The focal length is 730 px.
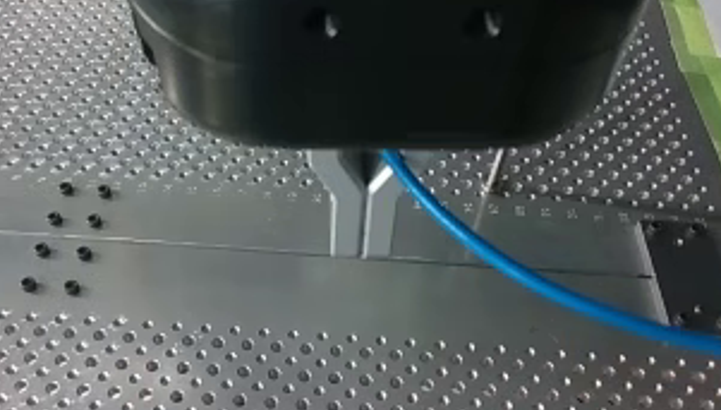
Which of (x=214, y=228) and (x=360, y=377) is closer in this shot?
(x=360, y=377)

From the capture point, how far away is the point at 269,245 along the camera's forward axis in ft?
1.78

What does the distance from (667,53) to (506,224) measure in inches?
11.36

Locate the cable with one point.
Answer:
[535,288]

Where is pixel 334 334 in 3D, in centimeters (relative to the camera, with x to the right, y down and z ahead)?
(-1.8, 8.8, 49.7)

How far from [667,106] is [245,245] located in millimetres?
403

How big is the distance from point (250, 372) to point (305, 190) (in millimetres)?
164

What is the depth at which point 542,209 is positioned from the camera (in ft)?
1.92

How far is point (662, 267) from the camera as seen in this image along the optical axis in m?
0.55

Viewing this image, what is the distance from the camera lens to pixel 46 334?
1.570 feet

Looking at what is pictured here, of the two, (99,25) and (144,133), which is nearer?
(144,133)

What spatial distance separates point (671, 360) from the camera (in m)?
0.51

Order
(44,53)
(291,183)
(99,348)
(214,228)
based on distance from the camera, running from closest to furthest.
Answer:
(99,348)
(214,228)
(291,183)
(44,53)

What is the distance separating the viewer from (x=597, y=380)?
1.612ft

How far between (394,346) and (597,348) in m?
0.14

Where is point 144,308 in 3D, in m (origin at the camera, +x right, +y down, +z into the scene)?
(-0.150, 0.072, 0.498)

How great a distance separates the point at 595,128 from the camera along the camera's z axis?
0.65 m

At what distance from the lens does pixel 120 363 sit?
0.47 meters
